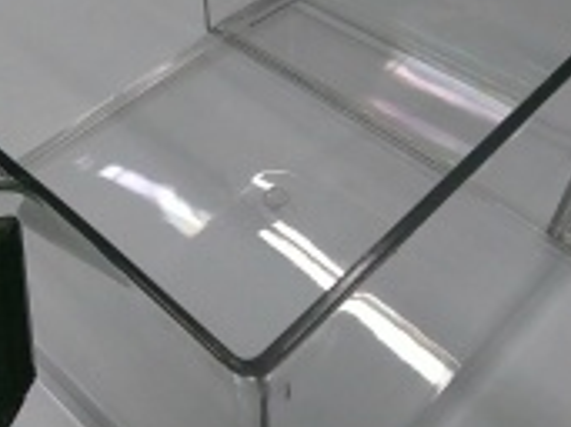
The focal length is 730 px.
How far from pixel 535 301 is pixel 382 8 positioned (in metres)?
0.133

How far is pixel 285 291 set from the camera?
190 millimetres

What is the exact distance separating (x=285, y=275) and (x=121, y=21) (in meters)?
0.129

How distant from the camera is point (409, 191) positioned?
0.214 metres

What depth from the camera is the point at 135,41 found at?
0.849ft

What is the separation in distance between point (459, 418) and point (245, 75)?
135mm

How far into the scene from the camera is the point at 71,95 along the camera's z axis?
239 mm

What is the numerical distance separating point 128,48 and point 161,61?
0.048 ft

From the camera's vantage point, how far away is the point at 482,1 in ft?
0.914

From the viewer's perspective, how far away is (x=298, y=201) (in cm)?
21.1

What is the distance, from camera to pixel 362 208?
8.25 inches

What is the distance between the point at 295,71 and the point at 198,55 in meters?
0.035

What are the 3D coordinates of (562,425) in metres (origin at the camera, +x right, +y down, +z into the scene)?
(0.063, 0.049, 0.168)

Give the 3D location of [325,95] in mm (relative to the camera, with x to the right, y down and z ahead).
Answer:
(13, -39, 242)

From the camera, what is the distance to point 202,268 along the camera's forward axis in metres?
0.194

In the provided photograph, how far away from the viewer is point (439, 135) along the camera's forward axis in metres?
0.230

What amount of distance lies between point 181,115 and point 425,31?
0.095 meters

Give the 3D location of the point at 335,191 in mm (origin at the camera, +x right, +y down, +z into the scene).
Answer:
(14, -6, 214)
